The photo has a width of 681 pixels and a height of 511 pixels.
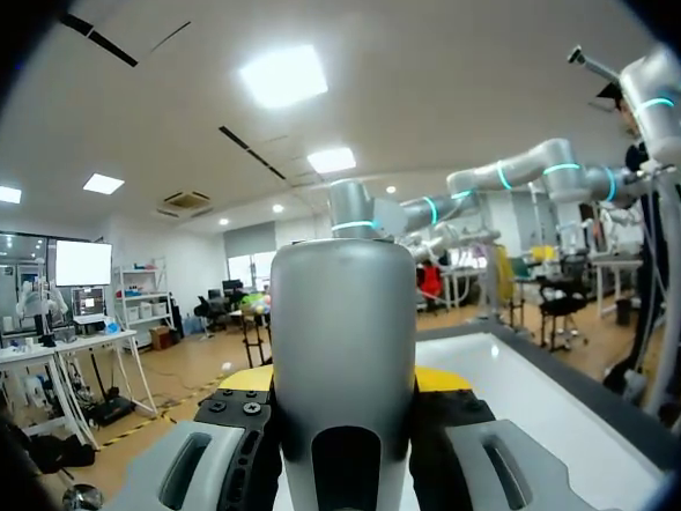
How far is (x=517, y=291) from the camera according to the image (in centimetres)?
226.2

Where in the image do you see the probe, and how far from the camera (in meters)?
(345, 348), 0.067 meters

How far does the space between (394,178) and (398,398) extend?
4360 mm

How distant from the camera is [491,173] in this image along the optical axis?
65.3 centimetres

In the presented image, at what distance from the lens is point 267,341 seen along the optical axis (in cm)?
353.5

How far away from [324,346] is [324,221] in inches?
202.54

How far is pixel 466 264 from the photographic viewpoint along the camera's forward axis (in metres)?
3.964

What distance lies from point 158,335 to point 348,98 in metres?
4.473

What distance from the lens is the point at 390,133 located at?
2734 millimetres

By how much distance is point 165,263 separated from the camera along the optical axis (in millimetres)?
4085

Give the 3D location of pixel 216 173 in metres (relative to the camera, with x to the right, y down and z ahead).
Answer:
(-1.771, -1.171, 3.052)

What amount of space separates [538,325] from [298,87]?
3639 millimetres

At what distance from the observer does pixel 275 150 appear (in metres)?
2.830

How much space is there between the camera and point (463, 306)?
4.084 m

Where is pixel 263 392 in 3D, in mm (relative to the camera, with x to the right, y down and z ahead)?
(-29, 49, 76)

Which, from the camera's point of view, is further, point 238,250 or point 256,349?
point 238,250

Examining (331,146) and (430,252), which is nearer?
(430,252)

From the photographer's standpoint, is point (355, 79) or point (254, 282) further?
point (254, 282)
